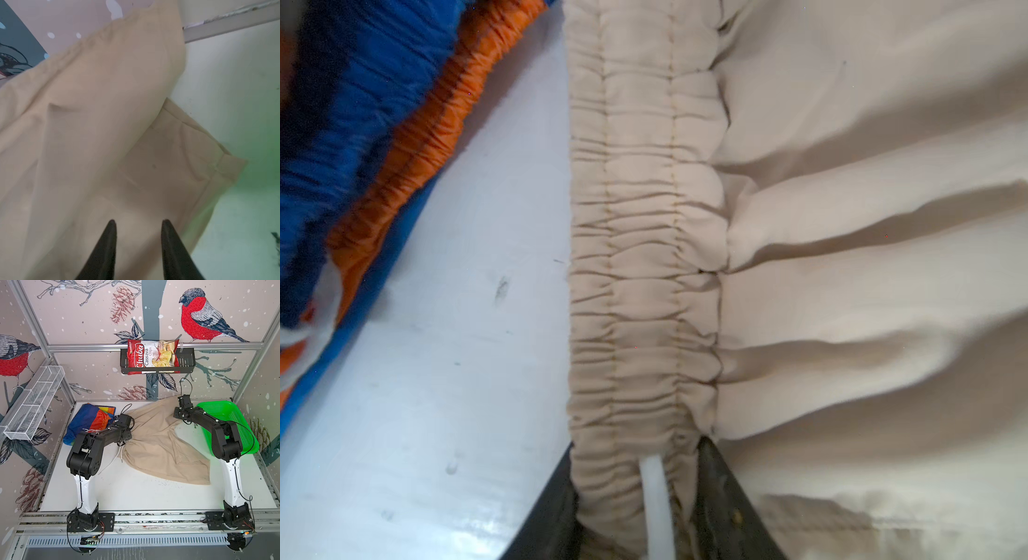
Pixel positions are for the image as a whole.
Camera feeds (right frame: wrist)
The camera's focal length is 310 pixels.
What depth does the camera see the surface at (885, 26) at? Use cm. -> 9.3 cm
What depth does the camera see the surface at (896, 49) at? Use cm. -> 9.3 cm
What depth does the camera see the surface at (302, 453) at? Use cm. -> 8.9 cm
What depth does the camera see the drawstring at (655, 503) at? Use cm. -> 7.4 cm
What depth does the camera see the surface at (413, 346) at? Use cm. -> 9.4 cm
What depth does the camera see the surface at (853, 22) at? Use cm. -> 9.4 cm
please estimate depth for the surface at (655, 215)
Use cm. -> 8.7 cm
what depth is the surface at (839, 171) at
Use cm. -> 9.3 cm
